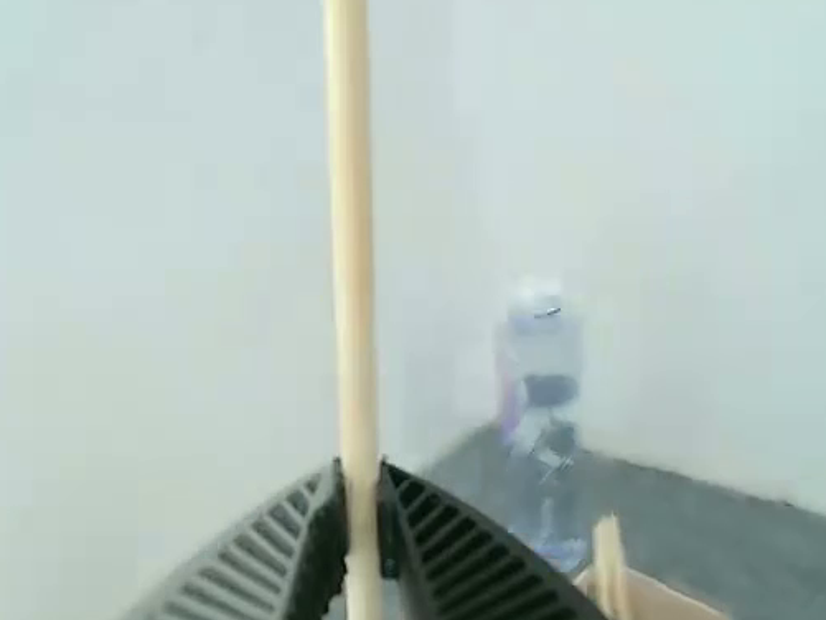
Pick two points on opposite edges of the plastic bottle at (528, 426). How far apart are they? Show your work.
Actual span ~ 6.0 cm
Opposite edges: (499, 427), (575, 425)
Span in the image = sqrt((575 - 499)**2 + (427 - 425)**2) = 76 px
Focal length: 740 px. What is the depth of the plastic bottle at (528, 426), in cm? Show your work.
Distance = focal length * actual span / span in the image = 740 * 6.0 / 76 = 58.4 cm
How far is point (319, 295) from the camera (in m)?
0.65
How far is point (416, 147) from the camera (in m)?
0.71
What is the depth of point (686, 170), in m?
0.62
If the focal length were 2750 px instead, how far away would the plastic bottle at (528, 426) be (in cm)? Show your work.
Distance = focal length * actual span / span in the image = 2750 * 6.0 / 76 = 217.1 cm
